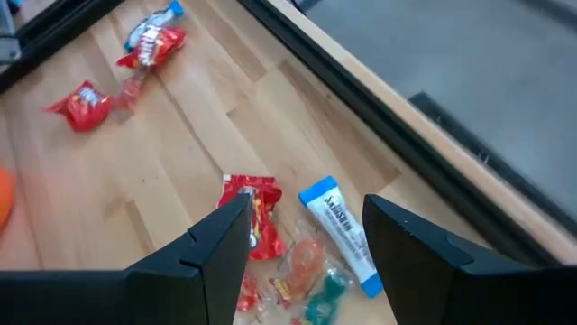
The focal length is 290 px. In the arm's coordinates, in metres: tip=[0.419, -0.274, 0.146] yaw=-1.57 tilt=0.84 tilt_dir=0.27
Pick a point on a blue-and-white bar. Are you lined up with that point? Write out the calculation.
Blue-and-white bar: pixel (340, 232)
Going straight down, the gripper lands at: (349, 255)
Gap right in the picture: about -0.006 m
Gap up in the picture: about 0.018 m
Picture right, in the arm's axes = (cos(yaw), sin(yaw)) = (cos(-1.57), sin(-1.57)) = (0.001, -1.000)
Picture up, in the arm's axes = (-sin(yaw), cos(yaw)) = (1.000, 0.001)
Move = gap right * picture right + gap up * picture up = -0.006 * (0.001, -1.000) + 0.018 * (1.000, 0.001) = (0.018, 0.006) m
Target = tip + move = (0.419, -0.274) + (0.018, 0.006) = (0.437, -0.268) m
Length of the move = sqrt(0.018^2 + 0.006^2) = 0.019 m
Lined up (within 0.02 m)? 0.019 < 0.02, so yes
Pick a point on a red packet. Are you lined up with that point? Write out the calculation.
Red packet: pixel (257, 209)
Going straight down, the gripper lands at: (349, 255)
Gap right in the picture: about -0.071 m
Gap up in the picture: about 0.038 m
Picture right, in the arm's axes = (cos(yaw), sin(yaw)) = (cos(-1.57), sin(-1.57)) = (0.001, -1.000)
Picture up, in the arm's axes = (-sin(yaw), cos(yaw)) = (1.000, 0.001)
Move = gap right * picture right + gap up * picture up = -0.071 * (0.001, -1.000) + 0.038 * (1.000, 0.001) = (0.038, 0.071) m
Target = tip + move = (0.419, -0.274) + (0.038, 0.071) = (0.457, -0.203) m
Length of the move = sqrt(0.038^2 + 0.071^2) = 0.081 m
Lined up (within 0.02 m)? 0.081 >= 0.02, so no
